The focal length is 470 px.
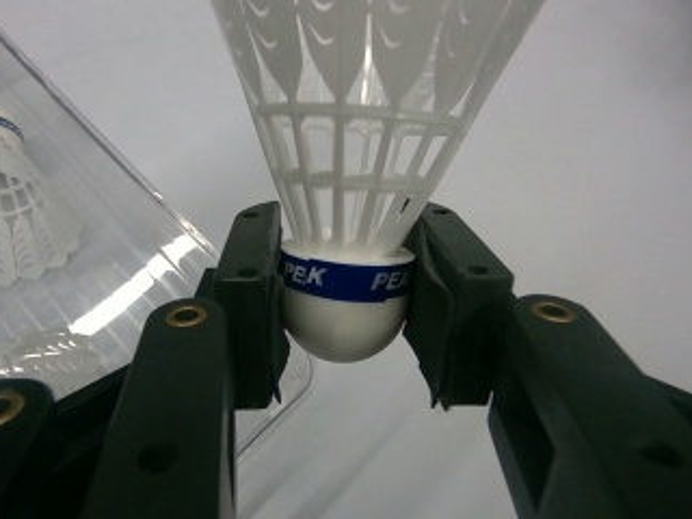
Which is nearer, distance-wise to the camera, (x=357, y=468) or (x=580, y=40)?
(x=357, y=468)

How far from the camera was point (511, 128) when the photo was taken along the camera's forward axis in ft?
0.938

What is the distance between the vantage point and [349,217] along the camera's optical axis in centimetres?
8.5

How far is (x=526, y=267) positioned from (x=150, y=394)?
0.740 ft

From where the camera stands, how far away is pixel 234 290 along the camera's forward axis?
0.260 ft

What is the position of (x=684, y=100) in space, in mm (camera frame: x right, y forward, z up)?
(219, 321, 103)

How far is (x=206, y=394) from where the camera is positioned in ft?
0.195

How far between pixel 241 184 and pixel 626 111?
24.6 centimetres

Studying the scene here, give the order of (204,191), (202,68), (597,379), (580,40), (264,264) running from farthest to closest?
(580,40) > (202,68) > (204,191) > (264,264) > (597,379)

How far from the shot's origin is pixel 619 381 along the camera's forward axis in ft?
0.209

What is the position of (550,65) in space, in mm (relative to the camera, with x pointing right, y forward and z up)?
(131, 313, 125)

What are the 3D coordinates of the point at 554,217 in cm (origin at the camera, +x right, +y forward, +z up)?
(11.4, 26.6, 2.3)

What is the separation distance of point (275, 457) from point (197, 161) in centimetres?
15.0

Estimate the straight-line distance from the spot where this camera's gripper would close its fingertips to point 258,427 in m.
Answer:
0.111

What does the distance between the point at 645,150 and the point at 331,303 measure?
0.945 feet

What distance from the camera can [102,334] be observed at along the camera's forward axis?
197 mm

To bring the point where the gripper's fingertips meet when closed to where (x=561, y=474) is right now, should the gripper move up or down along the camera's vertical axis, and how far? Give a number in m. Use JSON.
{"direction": "down", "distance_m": 0.020}

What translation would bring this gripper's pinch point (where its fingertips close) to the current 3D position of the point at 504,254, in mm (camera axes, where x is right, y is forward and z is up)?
(81, 138, 9)

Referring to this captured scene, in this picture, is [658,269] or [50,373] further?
[658,269]

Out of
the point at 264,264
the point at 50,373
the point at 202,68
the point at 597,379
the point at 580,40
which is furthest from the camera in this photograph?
the point at 580,40

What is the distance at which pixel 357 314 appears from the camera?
8.9 centimetres

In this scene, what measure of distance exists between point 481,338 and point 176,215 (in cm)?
18.2

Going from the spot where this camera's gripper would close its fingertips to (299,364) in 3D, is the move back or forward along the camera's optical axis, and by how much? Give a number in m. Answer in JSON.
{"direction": "forward", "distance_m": 0.097}

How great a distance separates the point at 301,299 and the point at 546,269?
0.645ft

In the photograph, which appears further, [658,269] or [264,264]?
[658,269]

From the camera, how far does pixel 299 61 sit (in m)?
0.071

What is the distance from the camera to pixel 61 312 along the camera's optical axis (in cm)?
19.7
